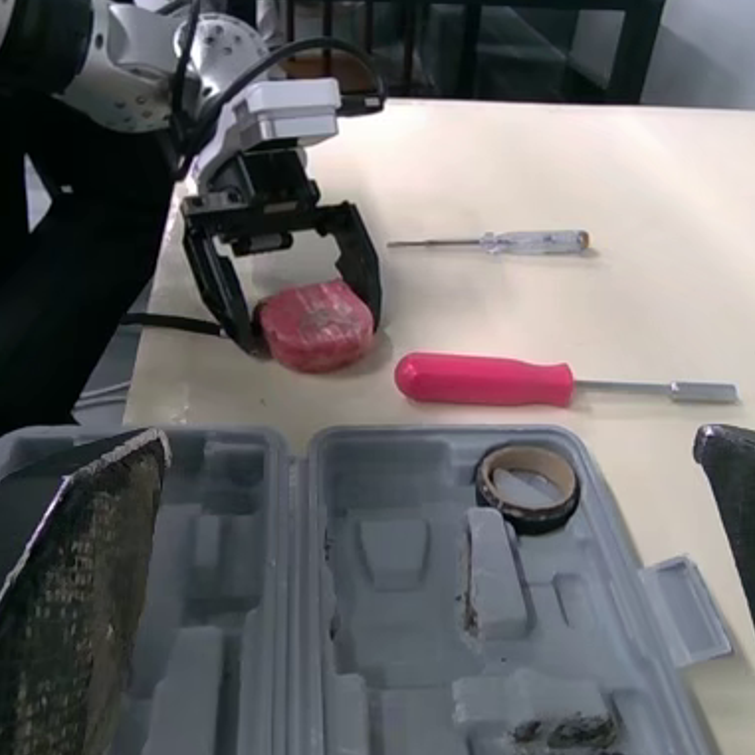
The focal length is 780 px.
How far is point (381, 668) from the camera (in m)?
0.25
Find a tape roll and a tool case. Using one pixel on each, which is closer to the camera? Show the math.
Tape roll: pixel (506, 470), depth ≈ 33.0 cm
Tool case: pixel (387, 684), depth ≈ 24.8 cm
Compare the depths: 24.8 < 33.0
Closer to the camera: tool case
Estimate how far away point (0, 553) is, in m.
0.06
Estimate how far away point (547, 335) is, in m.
0.43
